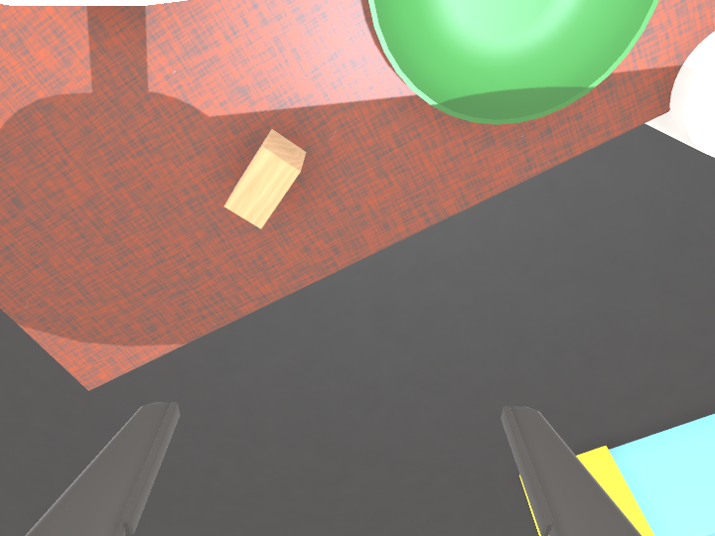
[request] How far from the camera would you say the block at 266,180 is (m)? Answer in JSON.
[reply] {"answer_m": 0.33}
[request] The spot at 654,352 and the spot at 71,309: which is further from the camera? Answer in JSON.
[reply] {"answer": "spot at 654,352"}
[request] The spot at 302,365 is how far from the block at 266,180 (m)? Answer in JSON.
[reply] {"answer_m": 0.99}
[request] How do the spot at 630,496 and the spot at 693,214 compare, which is closer to the camera? Answer in JSON.
[reply] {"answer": "spot at 693,214"}
[request] What distance is the spot at 387,429 from the camera at (m)? Answer in JSON.
[reply] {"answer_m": 1.38}
